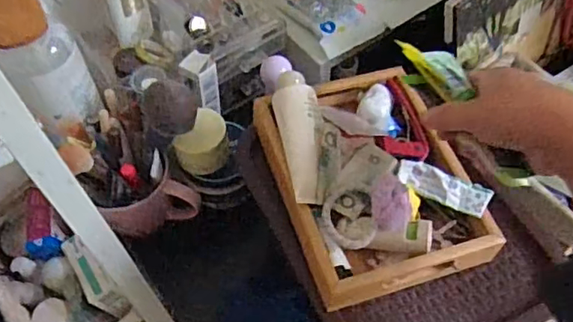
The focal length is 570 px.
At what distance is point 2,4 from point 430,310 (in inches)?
17.74

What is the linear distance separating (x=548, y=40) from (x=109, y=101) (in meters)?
0.574

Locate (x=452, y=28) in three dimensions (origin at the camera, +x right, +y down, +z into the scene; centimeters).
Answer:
(18.0, -14.2, 62.4)

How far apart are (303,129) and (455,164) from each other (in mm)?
136

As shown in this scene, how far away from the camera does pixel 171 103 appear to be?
546 millimetres

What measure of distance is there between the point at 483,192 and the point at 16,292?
1.515 ft

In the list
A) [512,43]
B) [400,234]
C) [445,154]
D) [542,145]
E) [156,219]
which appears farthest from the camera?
[512,43]

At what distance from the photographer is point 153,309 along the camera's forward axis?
2.090 ft

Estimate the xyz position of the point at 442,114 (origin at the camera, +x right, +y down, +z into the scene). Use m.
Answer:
(0.111, -0.033, 0.409)

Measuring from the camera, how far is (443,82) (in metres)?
0.431

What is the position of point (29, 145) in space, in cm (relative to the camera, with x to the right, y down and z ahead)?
(-17.7, -1.0, 39.7)

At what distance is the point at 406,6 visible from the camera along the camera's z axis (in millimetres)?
753

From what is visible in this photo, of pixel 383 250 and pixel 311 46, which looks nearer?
pixel 383 250

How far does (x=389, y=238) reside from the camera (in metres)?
0.449

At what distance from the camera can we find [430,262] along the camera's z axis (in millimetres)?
451

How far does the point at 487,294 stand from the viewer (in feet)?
1.559

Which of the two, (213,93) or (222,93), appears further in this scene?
(222,93)

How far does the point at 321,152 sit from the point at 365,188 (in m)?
0.048

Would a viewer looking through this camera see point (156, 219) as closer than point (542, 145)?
No

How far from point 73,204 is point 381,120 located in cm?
27.8

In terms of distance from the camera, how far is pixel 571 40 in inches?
31.53

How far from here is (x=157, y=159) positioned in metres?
0.582

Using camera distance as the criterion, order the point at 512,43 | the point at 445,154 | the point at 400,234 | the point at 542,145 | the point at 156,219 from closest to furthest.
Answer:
the point at 542,145
the point at 400,234
the point at 445,154
the point at 156,219
the point at 512,43
